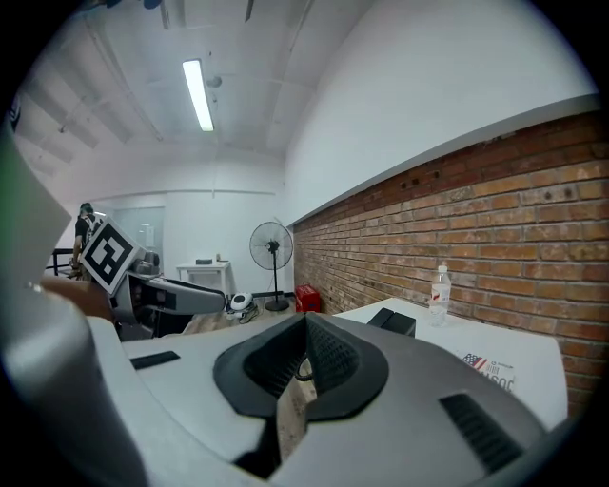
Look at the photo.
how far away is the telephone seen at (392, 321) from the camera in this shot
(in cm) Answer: 35.4 cm.
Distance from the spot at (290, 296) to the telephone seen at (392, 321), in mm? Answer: 2764 mm.
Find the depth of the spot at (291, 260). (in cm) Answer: 291.9 cm.
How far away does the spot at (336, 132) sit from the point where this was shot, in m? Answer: 1.014 m.
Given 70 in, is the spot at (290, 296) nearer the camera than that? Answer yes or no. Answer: No.
